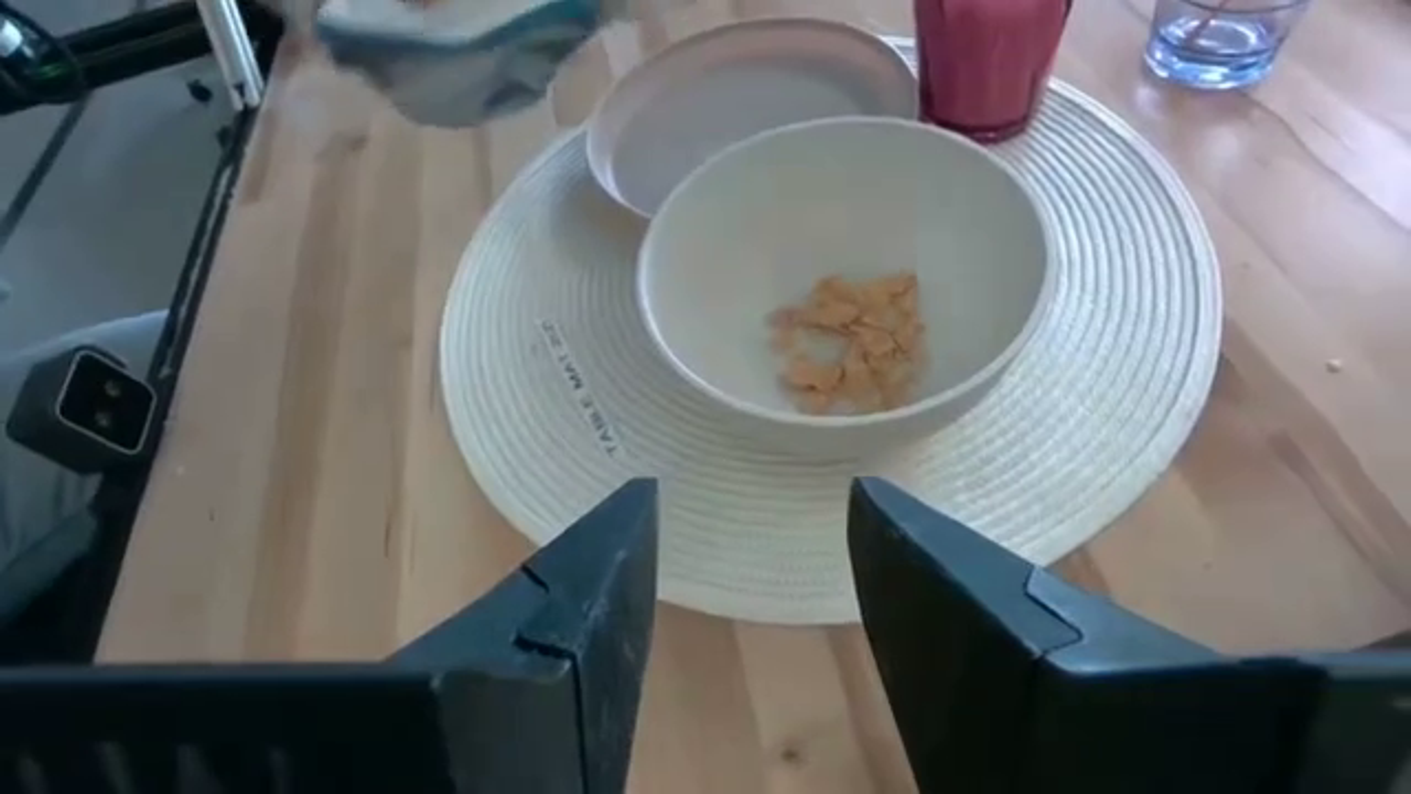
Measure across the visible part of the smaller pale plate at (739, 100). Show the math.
True size: about 18.9 cm
Edges: (590, 156), (888, 45)
Size in pixels = sqrt((888 - 590)^2 + (156 - 45)^2) = 318 px
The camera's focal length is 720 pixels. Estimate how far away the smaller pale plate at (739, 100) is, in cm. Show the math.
Depth = focal length * true size / size in pixels = 720 * 18.9 / 318 = 42.8 cm
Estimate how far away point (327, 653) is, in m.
0.288
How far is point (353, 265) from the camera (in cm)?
42.2
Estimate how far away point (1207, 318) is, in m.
0.297
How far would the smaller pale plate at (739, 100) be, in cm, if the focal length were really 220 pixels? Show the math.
Depth = focal length * true size / size in pixels = 220 * 18.9 / 318 = 13.1 cm
